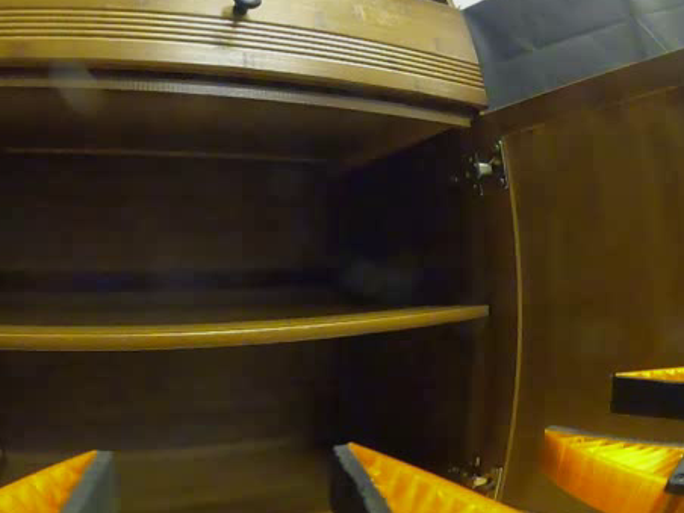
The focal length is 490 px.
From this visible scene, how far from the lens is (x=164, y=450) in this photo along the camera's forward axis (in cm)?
67.1

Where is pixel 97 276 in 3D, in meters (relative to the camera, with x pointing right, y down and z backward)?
(-0.334, 0.035, -0.605)

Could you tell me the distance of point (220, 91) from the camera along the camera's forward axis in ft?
1.19

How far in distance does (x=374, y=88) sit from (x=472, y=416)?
40.5 cm

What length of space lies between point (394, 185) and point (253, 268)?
25.0cm

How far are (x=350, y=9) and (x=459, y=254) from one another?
1.036ft

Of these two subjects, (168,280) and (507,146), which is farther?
(168,280)

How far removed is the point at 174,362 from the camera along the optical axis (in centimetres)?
68.3

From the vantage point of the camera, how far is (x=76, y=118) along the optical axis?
0.41m

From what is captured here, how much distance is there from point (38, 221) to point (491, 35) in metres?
1.39

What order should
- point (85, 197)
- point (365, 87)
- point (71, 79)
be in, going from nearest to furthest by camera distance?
point (71, 79), point (365, 87), point (85, 197)

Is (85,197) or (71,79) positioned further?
(85,197)

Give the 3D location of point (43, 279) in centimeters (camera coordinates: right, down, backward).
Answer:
(-40.3, 4.1, -56.8)

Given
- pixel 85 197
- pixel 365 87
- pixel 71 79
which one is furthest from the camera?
pixel 85 197

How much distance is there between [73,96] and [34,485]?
35.5cm

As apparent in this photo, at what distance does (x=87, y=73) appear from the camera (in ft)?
1.01

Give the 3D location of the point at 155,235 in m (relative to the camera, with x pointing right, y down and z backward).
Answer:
(-0.262, -0.033, -0.645)

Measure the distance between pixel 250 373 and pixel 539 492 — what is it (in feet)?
1.59

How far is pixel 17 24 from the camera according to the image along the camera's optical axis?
10.56 inches

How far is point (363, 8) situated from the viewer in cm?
43.0

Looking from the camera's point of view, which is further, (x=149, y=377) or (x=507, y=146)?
(x=149, y=377)

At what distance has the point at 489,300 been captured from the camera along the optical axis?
1.622ft

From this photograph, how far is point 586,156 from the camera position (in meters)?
0.39
